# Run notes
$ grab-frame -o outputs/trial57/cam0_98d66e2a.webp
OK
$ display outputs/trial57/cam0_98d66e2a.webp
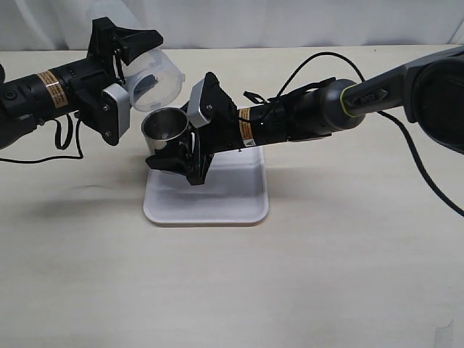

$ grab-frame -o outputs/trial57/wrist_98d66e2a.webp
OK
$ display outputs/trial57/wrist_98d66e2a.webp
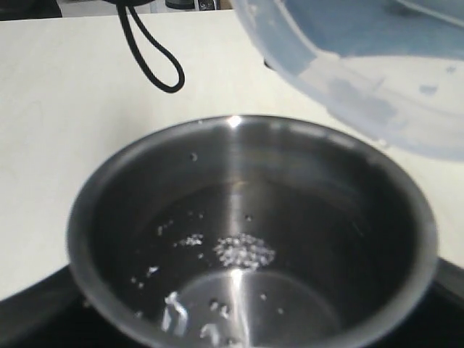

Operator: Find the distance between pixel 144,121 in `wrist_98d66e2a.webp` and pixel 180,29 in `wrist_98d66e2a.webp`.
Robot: 21.5cm
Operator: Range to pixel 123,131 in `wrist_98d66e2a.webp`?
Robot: 30.5cm
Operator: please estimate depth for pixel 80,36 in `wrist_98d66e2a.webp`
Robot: 45.8cm
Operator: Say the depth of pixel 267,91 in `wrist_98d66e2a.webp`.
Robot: 35.6cm
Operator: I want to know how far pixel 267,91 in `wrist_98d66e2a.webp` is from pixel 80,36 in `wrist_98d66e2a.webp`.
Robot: 26.5cm
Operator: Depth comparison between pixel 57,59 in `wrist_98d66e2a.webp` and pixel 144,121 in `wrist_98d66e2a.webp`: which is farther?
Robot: Pixel 57,59 in `wrist_98d66e2a.webp`
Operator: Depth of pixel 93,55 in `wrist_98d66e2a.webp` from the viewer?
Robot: 41.6cm
